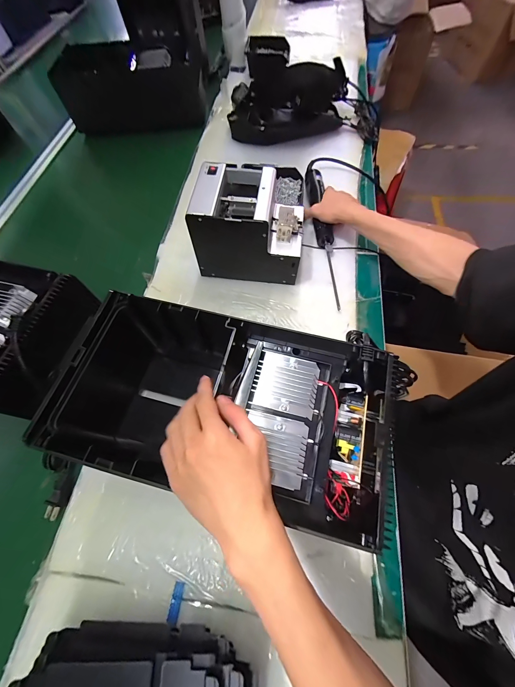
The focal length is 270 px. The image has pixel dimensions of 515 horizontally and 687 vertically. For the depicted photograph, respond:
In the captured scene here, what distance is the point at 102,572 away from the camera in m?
0.33

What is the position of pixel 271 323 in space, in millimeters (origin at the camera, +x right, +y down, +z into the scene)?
(25, -36, 475)

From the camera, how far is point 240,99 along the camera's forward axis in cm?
66.2

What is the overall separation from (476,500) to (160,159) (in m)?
1.11

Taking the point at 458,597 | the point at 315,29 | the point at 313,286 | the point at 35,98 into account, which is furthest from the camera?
the point at 35,98

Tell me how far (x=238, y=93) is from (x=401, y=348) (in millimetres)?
798

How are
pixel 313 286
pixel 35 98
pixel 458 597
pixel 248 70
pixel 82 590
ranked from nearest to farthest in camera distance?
pixel 458 597 < pixel 82 590 < pixel 313 286 < pixel 248 70 < pixel 35 98

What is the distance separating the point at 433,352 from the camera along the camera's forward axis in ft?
2.56

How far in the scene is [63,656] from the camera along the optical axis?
24.9 centimetres

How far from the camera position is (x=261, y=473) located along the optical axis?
0.23m

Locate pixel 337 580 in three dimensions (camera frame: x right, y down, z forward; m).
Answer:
(0.095, 0.282, 0.320)

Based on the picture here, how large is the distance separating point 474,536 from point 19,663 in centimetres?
48.9

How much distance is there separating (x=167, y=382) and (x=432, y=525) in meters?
0.40

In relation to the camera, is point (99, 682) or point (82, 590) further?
point (82, 590)

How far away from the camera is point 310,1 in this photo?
107.4 cm

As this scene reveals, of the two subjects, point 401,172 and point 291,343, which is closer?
point 291,343

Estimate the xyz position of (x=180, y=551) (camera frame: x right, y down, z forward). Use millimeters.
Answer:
(-96, 258, 334)

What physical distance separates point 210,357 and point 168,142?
74.3cm

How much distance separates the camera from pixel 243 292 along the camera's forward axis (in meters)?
0.50

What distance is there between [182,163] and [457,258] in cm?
88.6

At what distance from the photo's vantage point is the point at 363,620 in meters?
0.30

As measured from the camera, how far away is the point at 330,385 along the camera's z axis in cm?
32.6

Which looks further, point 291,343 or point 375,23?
point 375,23
